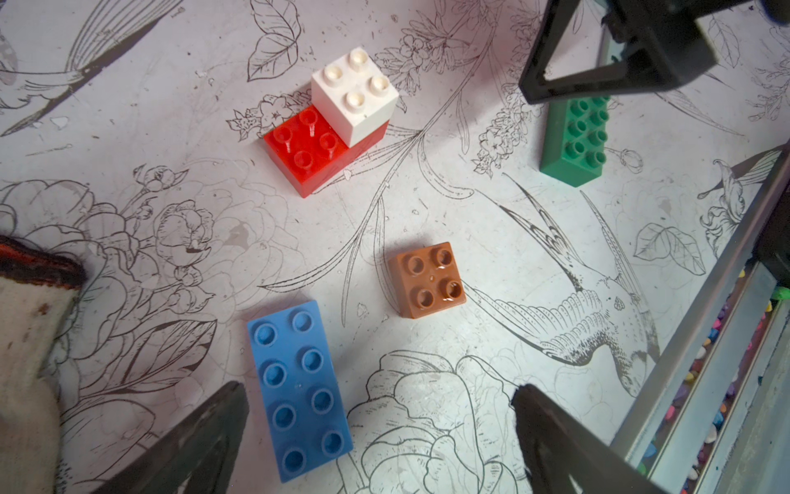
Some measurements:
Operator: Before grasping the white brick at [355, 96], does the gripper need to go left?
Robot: yes
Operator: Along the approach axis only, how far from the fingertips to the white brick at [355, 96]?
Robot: 0.090 metres
